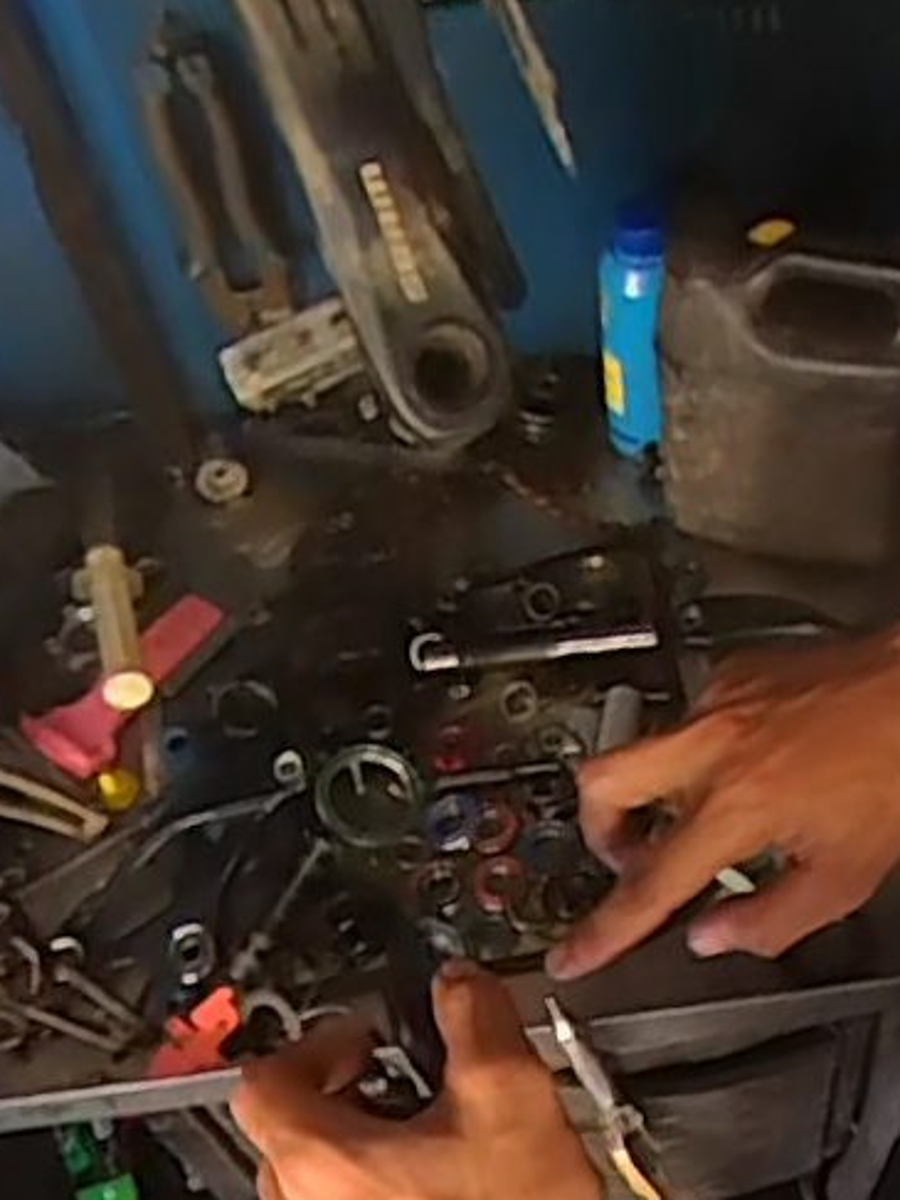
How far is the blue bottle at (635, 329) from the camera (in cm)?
77.5
